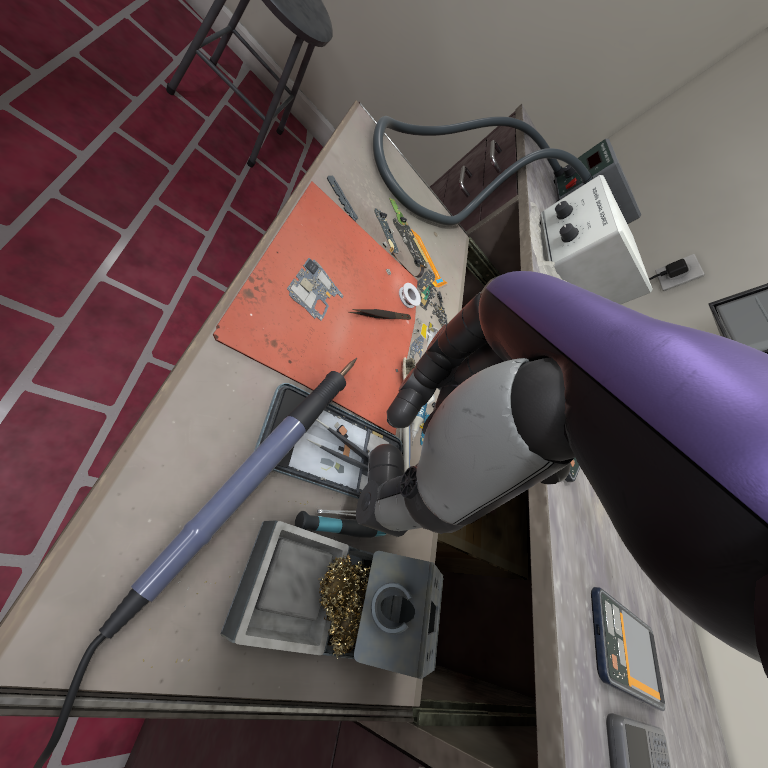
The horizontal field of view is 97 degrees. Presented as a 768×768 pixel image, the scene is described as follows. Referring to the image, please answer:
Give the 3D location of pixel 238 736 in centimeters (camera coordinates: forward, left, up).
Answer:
(46.2, 19.8, -48.0)

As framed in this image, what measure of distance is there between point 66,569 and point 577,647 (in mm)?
369

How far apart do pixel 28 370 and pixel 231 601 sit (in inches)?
32.06

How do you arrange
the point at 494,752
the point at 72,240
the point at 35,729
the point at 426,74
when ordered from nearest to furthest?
the point at 494,752 < the point at 35,729 < the point at 72,240 < the point at 426,74

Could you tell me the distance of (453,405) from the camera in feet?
0.47

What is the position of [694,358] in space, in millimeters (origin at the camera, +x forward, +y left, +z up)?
(86, -79, 6)

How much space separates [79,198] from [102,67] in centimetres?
49.0

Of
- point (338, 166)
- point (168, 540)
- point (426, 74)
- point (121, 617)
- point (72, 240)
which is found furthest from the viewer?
point (426, 74)

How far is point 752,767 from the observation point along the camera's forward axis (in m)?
0.46

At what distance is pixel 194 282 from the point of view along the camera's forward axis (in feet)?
3.31

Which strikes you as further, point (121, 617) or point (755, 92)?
point (755, 92)

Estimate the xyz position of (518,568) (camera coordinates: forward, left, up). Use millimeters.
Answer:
(703, -279, -382)

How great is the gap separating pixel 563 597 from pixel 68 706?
1.103ft

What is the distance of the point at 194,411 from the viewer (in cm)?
25.7

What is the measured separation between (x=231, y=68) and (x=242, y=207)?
2.215 ft

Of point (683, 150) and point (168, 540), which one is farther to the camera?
point (683, 150)

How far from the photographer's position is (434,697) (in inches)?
17.52

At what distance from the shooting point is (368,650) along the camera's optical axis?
231 mm

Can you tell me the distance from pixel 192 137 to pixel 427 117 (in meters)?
0.95

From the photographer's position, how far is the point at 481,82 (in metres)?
1.34

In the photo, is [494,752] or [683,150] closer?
[494,752]

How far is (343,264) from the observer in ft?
1.37

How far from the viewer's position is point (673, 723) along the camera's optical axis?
375mm
